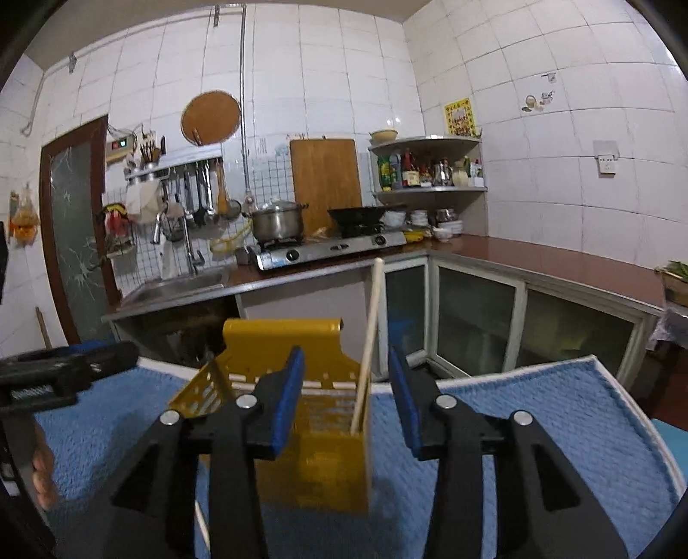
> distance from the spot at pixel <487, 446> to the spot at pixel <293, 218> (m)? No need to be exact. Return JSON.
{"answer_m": 1.17}
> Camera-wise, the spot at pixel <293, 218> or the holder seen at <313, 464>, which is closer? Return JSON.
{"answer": "holder seen at <313, 464>"}
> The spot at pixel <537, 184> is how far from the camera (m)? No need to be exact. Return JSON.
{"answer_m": 1.09}
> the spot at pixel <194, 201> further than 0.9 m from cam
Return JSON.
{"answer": true}
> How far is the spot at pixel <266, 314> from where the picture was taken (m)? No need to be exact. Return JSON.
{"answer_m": 1.06}
